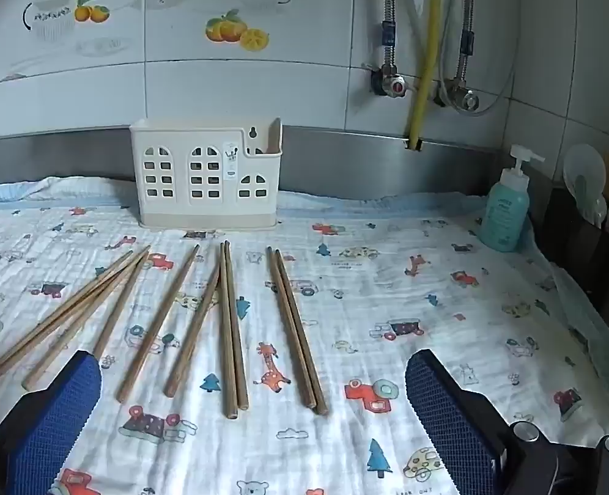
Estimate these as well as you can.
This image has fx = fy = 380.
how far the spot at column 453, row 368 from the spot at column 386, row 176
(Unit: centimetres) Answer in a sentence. The real-world distance between the spot at column 453, row 368 and the spot at column 386, row 176 is approximately 39.5cm.
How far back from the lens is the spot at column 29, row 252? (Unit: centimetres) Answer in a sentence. The depth of the spot at column 29, row 252 is 39.7cm.
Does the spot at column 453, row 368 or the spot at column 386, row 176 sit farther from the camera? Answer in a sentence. Of the pair the spot at column 453, row 368 and the spot at column 386, row 176, the one farther out is the spot at column 386, row 176.
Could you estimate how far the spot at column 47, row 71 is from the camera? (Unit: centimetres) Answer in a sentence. The distance between the lens and the spot at column 47, row 71 is 48.4cm.
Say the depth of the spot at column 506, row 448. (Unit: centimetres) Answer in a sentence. Looking through the camera, the spot at column 506, row 448 is about 6.6cm away.
